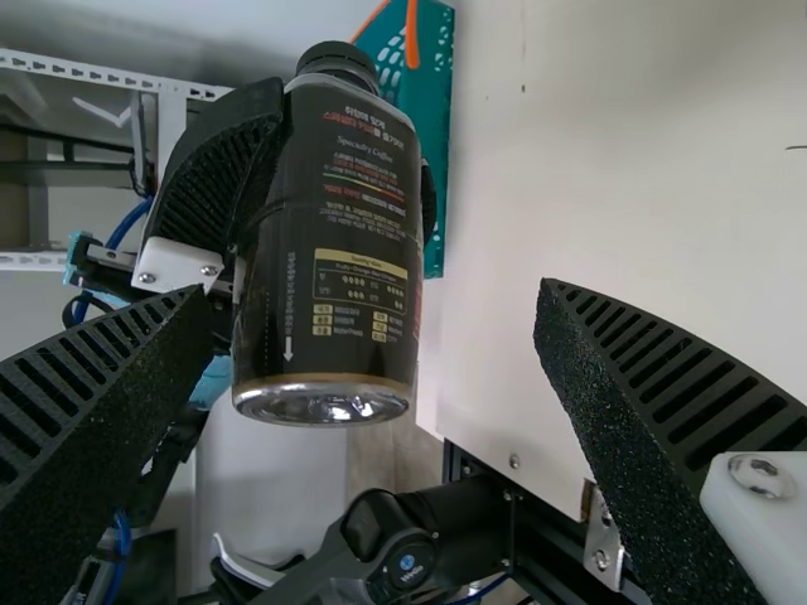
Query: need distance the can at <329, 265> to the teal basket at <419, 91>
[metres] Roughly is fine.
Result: 0.46 metres
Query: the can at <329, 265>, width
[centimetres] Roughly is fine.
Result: 6 centimetres
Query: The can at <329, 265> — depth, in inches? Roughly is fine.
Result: 6 inches
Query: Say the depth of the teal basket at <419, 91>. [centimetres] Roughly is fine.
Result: 56 centimetres
